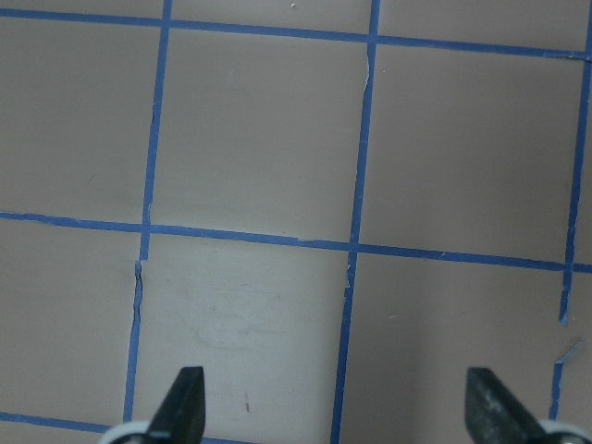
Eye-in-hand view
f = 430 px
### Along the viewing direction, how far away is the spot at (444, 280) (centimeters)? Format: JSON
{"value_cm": 48.7}

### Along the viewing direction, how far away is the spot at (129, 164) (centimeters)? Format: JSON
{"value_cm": 50.0}

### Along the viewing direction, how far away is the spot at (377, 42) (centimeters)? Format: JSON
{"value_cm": 49.1}

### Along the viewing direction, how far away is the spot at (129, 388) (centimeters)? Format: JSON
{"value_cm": 49.9}

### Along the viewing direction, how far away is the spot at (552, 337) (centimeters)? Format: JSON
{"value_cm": 48.3}

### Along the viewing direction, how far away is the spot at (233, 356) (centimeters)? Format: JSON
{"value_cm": 49.5}

